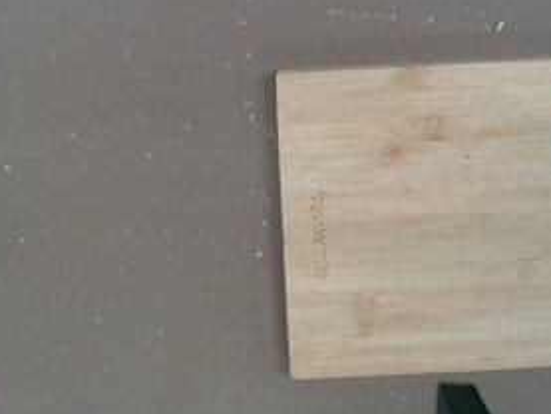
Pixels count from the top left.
Operator: camera to pixel (122,96) distance pls
Reply in plain English.
Robot: 54.4 centimetres.
Operator: How far is pixel (249,395) from me, looking through this camera? Reply in plain English.
Robot: I'd estimate 62.3 centimetres.
Operator: Need depth of pixel (195,68) from the camera. Reply in plain English.
Robot: Somewhere near 53.8 centimetres.
Operator: What's the range from the camera to pixel (12,172)? Reply in plain English.
Robot: Maybe 56.1 centimetres.
Operator: Is pixel (164,283) out past 100 centimetres from the camera? Yes or no?
Robot: No.
Operator: Give an estimate of the distance between pixel (164,283) and pixel (12,172). Reply in plain English.
Robot: ~13.9 centimetres
